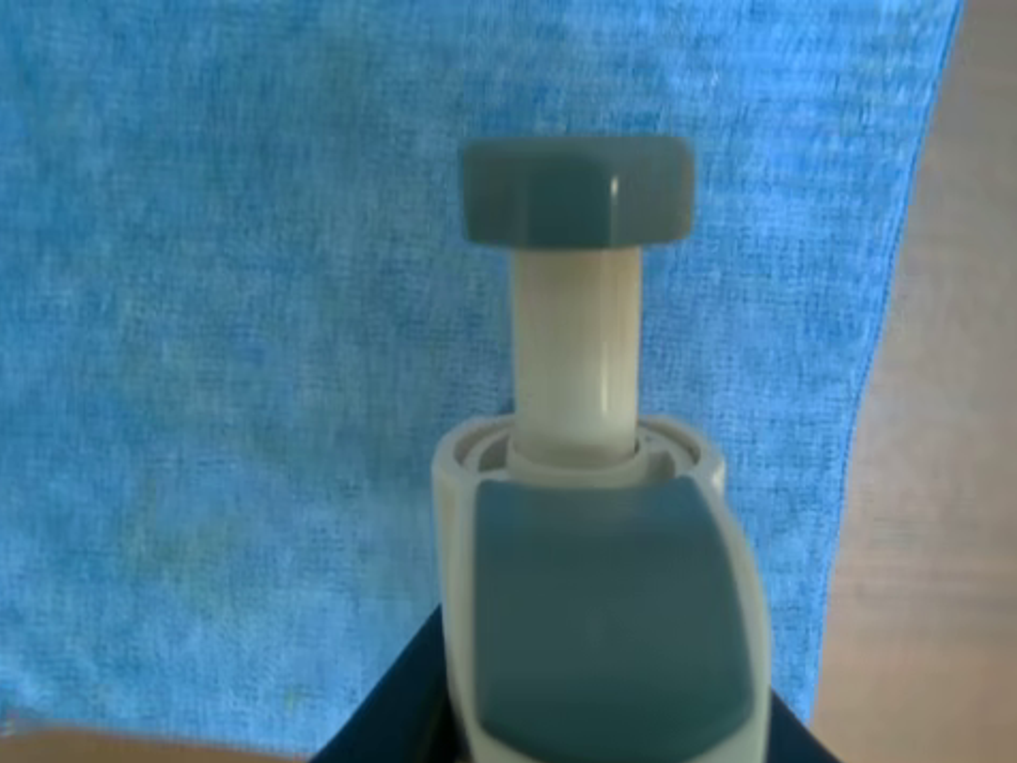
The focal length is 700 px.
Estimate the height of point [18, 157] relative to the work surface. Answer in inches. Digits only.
0.0
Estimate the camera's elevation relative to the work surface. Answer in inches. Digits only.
8.4
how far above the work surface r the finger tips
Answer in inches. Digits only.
5.0
